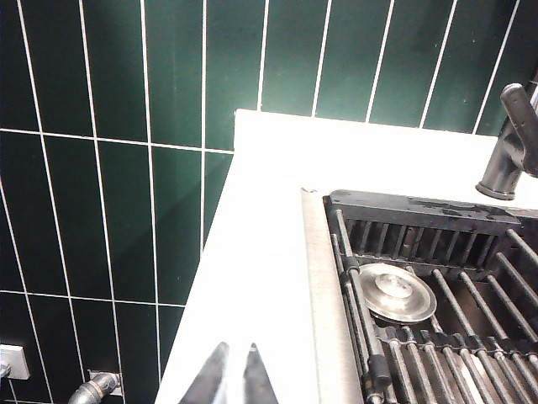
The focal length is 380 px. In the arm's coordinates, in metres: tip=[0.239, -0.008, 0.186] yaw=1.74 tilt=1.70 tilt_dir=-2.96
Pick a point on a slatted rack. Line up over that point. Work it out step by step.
Slatted rack: at (437, 337)
Where the gripper would land: below the picture
Error right in the picture ≈ 0.169 m
Error up in the picture ≈ 0.209 m
Picture right, in the arm's axes = (cos(yaw), sin(yaw)) = (cos(1.74), sin(1.74)) = (-0.168, 0.986)
Picture up, in the arm's axes = (-sin(yaw), cos(yaw)) = (-0.986, -0.168)
Move = error right × picture right + error up × picture up = 0.169 × (-0.168, 0.986) + 0.209 × (-0.986, -0.168) = (-0.234, 0.132) m
Goal = tip + move = (0.239, -0.008) + (-0.234, 0.132) = (0.005, 0.124) m
Distance to move = √((-0.234)² + 0.132²) = 0.269 m
Lined up already (within 0.02 m)? 0.269 ≥ 0.02, so no
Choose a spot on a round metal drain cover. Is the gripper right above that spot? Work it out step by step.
Round metal drain cover: at (398, 292)
Where the gripper would land: below the picture
Error right in the picture ≈ 0.139 m
Error up in the picture ≈ 0.246 m
Picture right, in the arm's axes = (cos(yaw), sin(yaw)) = (cos(1.74), sin(1.74)) = (-0.168, 0.986)
Picture up, in the arm's axes = (-sin(yaw), cos(yaw)) = (-0.986, -0.168)
Move = error right × picture right + error up × picture up = 0.139 × (-0.168, 0.986) + 0.246 × (-0.986, -0.168) = (-0.266, 0.096) m
Goal = tip + move = (0.239, -0.008) + (-0.266, 0.096) = (-0.027, 0.088) m
Distance to move = √((-0.266)² + 0.096²) = 0.283 m
Lined up (within 0.02 m)? 0.283 ≥ 0.02, so no
